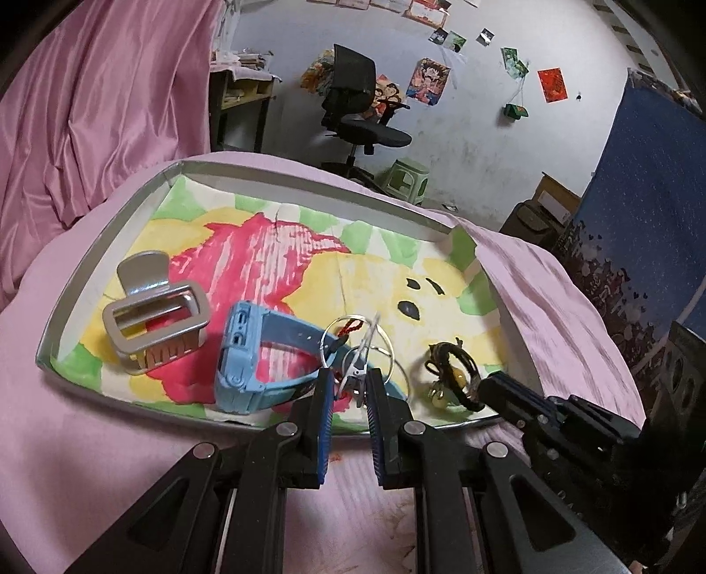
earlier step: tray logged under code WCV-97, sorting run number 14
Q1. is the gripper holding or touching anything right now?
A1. yeah, it looks like there's a small shiny metal item with a ring on it between its fingertips.

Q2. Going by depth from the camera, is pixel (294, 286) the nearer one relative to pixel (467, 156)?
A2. Yes

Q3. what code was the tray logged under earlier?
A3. it was logged under WCV-97.

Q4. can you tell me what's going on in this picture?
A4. a black gripper is reaching over a painted tray with a claw clip, a blue strap-like item and some small accessories in it, on a pink cloth in a room with a chair and pictures on the wall.

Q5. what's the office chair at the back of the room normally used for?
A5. it's normally used for sitting on, like when working at a desk.

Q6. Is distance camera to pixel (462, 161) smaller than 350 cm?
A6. Yes

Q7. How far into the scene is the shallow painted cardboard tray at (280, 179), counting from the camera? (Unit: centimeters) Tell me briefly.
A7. 26.3 cm or so.

